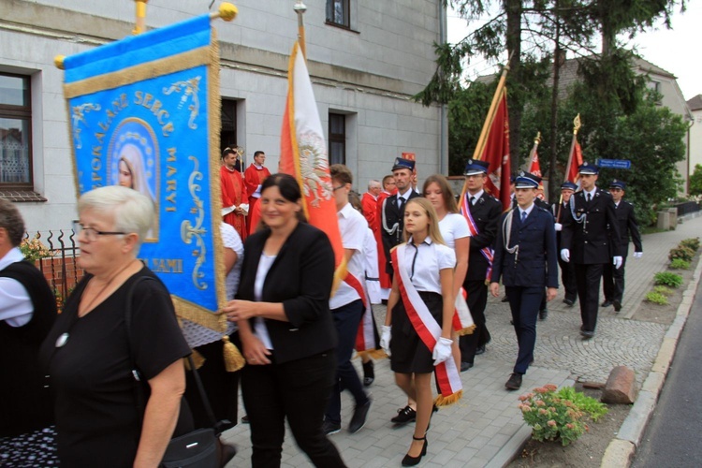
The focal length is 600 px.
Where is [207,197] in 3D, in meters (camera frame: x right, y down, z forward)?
(-0.61, -0.16, 2.52)

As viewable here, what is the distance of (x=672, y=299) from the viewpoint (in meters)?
10.4

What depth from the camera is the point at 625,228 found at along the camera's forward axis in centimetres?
1020

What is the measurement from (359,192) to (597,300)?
325 inches

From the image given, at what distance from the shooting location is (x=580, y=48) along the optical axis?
15266 millimetres

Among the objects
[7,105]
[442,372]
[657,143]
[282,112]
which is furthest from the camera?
[657,143]

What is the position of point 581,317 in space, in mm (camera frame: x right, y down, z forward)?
(3079, 1118, 7941)

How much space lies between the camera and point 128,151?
2.75 metres

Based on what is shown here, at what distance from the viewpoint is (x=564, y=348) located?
6926mm

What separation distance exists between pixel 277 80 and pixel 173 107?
35.3 ft

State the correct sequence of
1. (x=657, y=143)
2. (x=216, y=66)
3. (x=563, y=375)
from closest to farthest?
(x=216, y=66), (x=563, y=375), (x=657, y=143)

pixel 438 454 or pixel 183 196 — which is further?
pixel 438 454

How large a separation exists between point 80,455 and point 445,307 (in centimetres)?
254

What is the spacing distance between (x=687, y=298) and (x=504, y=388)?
6.67 metres

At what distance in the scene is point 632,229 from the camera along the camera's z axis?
9.90 meters

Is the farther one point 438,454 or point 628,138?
point 628,138

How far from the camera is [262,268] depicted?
9.82ft

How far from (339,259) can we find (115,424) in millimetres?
1995

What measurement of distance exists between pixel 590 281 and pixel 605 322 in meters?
1.04

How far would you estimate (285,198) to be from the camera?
2955 millimetres

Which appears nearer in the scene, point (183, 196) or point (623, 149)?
point (183, 196)

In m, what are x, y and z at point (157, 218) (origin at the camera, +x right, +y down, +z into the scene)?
(-0.87, -0.07, 2.69)

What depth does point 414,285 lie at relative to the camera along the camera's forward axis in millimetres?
4078
